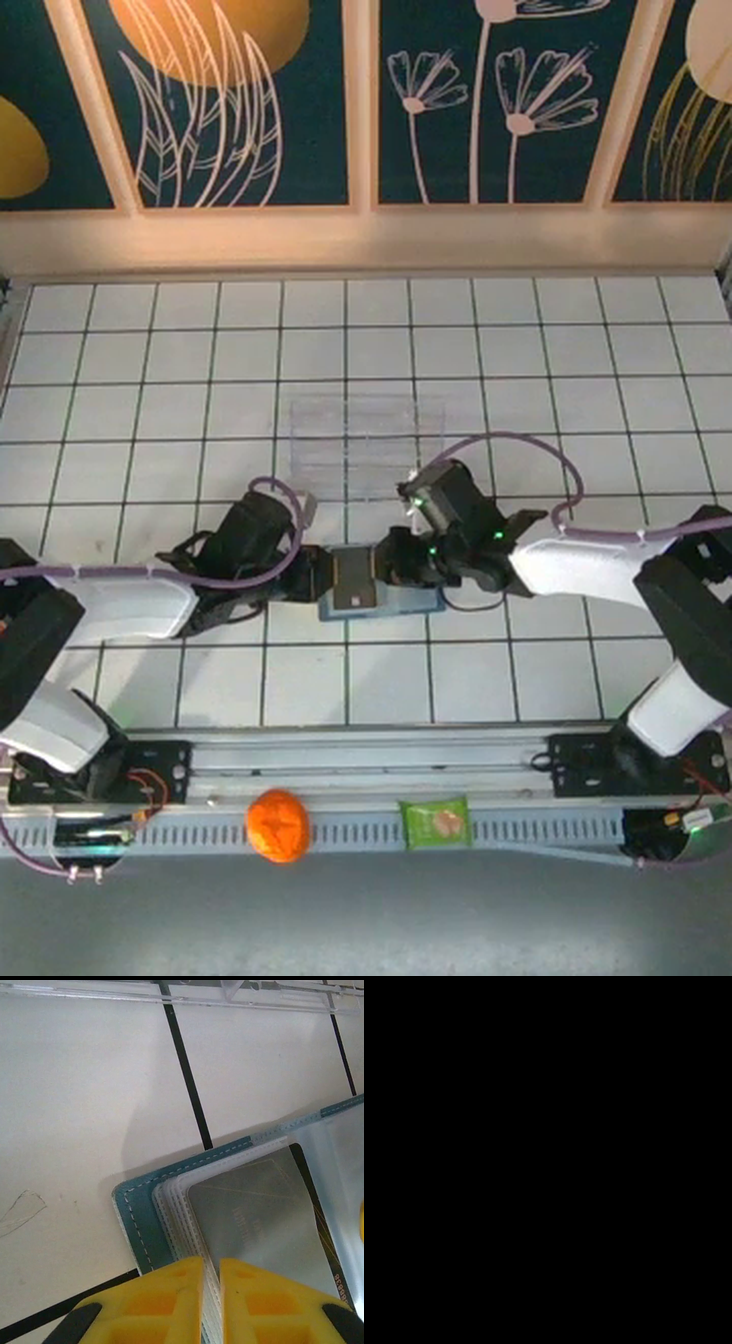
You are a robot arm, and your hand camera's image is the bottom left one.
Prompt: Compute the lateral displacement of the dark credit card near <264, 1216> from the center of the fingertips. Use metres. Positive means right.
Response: 0.020

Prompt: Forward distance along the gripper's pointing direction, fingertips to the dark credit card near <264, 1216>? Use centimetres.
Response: 2.1

